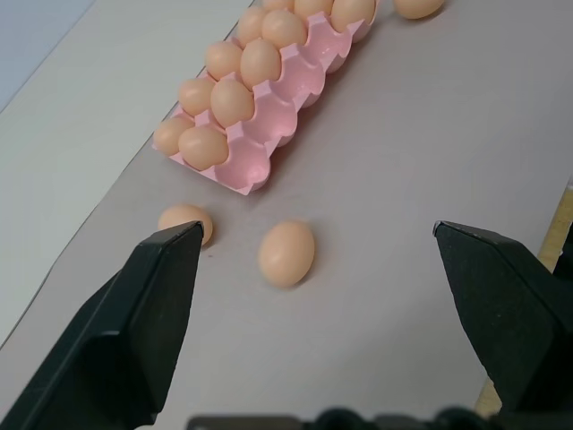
[request] For this image, is the spot at pixel <490, 218> less than 16 inches away from the camera? Return a boolean.
[reply] true
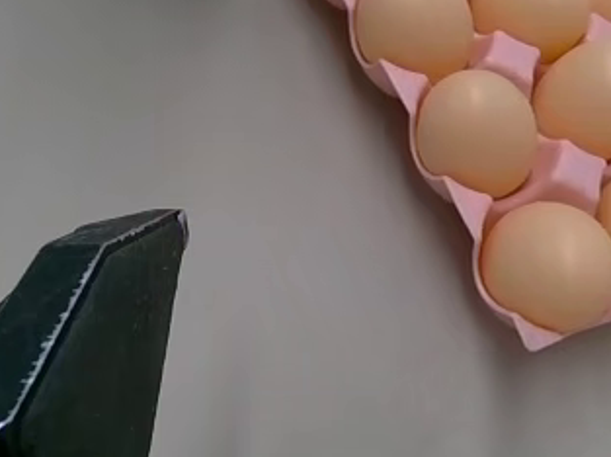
[request] For this image, is the spot at pixel <407, 403> less than 14 inches away from the camera? Return a boolean.
[reply] true
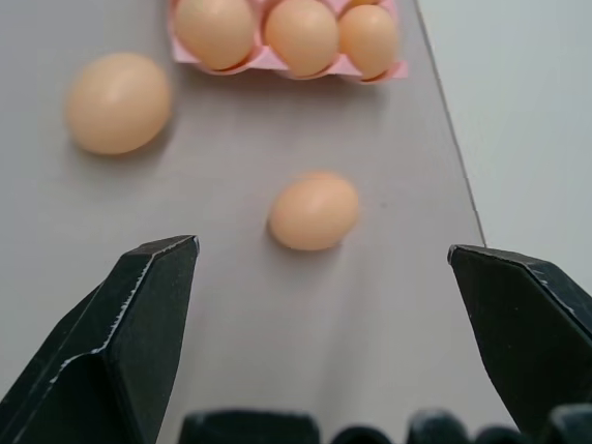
[request] For this image, is the spot at pixel <200, 63> less than 16 inches away from the camera? Return a boolean.
[reply] true
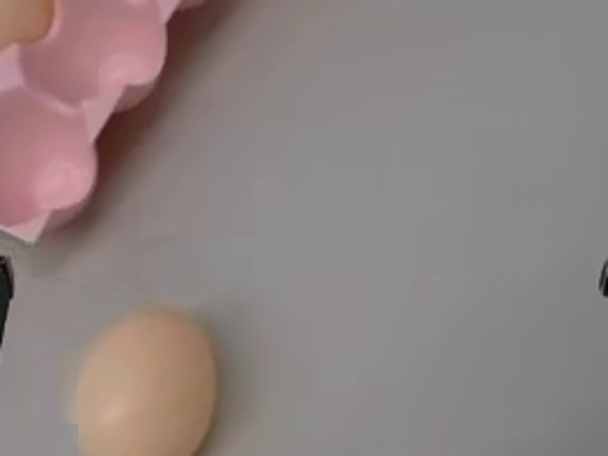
[request] For this image, is the spot at pixel <251, 95> less than 6 inches away from the camera? Return a boolean.
[reply] false
